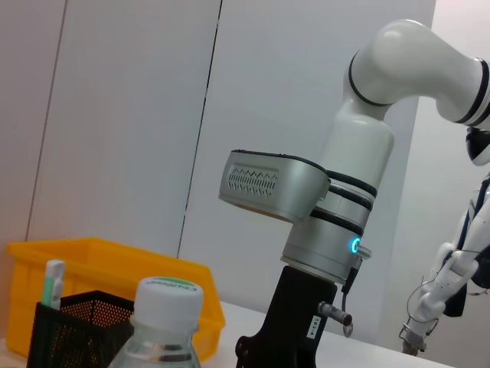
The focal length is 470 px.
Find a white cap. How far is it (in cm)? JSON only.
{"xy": [167, 303], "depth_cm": 21.1}
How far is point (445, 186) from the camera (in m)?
2.380
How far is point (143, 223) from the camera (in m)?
0.801
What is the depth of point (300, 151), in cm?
87.6
